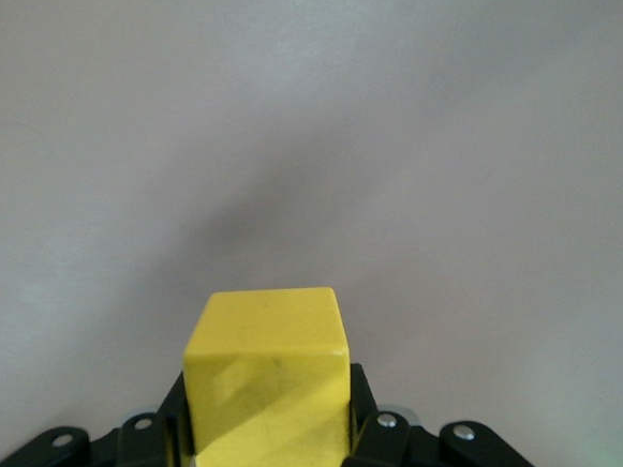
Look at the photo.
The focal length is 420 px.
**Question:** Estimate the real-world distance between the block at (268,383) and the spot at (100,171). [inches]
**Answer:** 12.7 inches

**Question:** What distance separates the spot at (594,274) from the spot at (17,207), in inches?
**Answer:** 22.7 inches

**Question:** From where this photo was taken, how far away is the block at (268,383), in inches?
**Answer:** 4.9 inches

